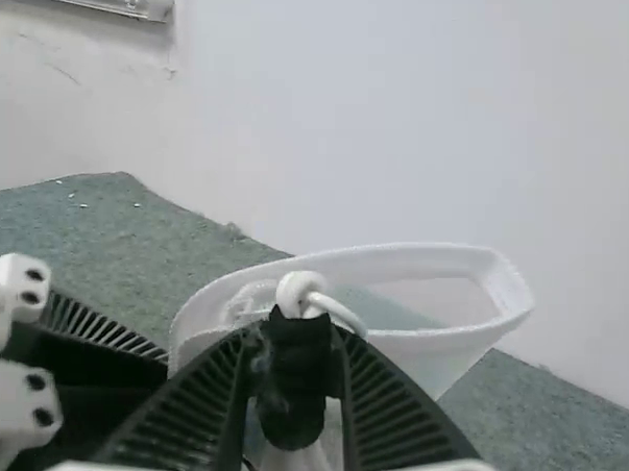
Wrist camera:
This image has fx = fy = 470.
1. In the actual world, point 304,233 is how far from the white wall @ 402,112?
19.0 cm
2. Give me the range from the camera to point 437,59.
44.6 cm
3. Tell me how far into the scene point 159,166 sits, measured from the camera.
69.5 cm
